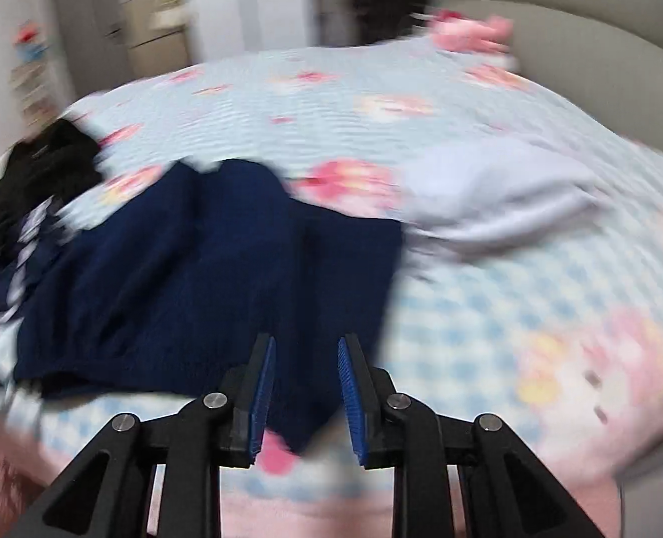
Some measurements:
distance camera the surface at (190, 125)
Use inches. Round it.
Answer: Somewhere near 20 inches.
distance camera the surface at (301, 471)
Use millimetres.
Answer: The camera is 156 millimetres from the surface at (301, 471).
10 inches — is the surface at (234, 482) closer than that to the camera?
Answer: yes
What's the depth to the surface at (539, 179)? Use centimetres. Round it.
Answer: About 21 centimetres from the camera.
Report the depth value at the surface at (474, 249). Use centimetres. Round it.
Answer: 24 centimetres from the camera.
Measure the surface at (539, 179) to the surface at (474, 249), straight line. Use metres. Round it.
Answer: I'd say 0.09 metres.
